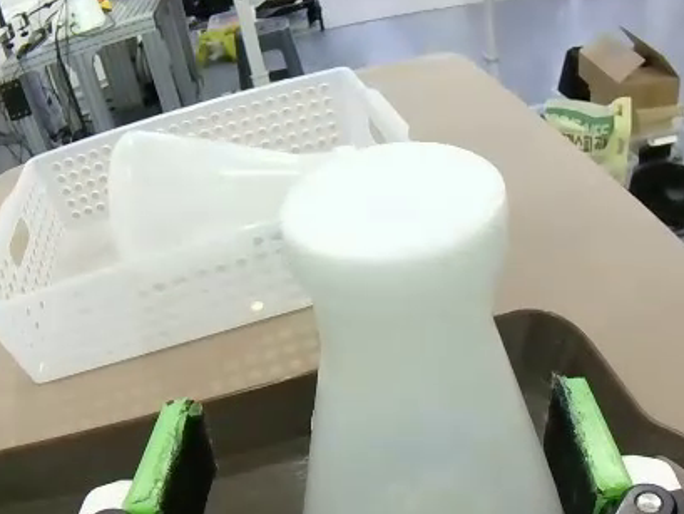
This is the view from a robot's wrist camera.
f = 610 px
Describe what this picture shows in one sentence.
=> A white flask-shaped container stands between two green-edged gripper fingers over a dark tray, with another white flask-shaped container lying in a white perforated basket on a brown table behind it.
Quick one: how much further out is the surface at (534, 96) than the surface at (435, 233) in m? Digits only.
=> 2.49
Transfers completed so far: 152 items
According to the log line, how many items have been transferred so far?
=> 152 items
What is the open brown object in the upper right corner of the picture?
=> A cardboard box
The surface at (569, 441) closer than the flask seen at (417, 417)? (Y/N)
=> Y
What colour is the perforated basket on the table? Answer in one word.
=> White
